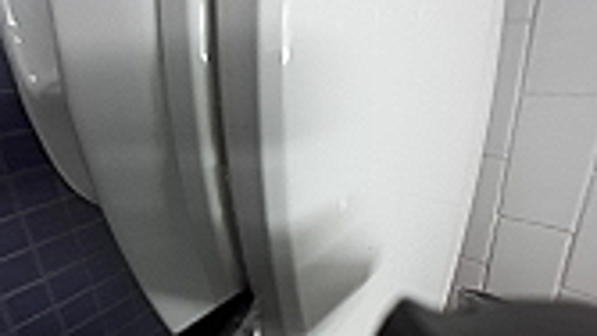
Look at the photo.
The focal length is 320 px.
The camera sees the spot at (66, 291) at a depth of 469mm.
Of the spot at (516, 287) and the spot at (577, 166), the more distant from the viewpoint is the spot at (516, 287).
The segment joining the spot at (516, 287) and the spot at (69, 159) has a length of 629mm.
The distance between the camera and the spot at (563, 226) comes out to 398mm.
